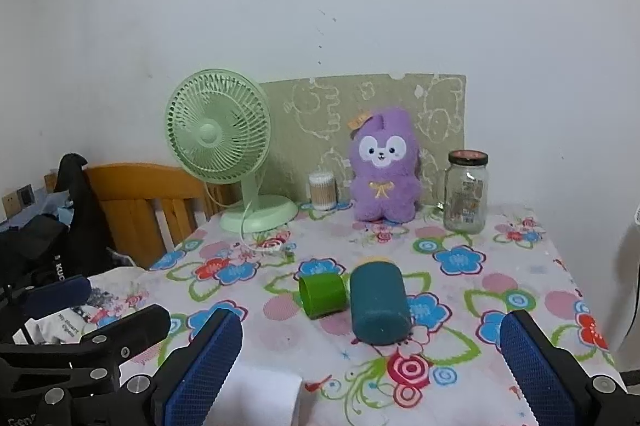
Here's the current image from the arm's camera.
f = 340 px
Operator: If the robot exchanged the positions of the purple plush and the green fan, would the purple plush appear on the left or right of the green fan? Format: JSON
Robot: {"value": "left"}
Operator: If the gripper drifted off the purple plush and ended up over the green fan, which way did it drift, left or right? Format: JSON
Robot: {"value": "left"}
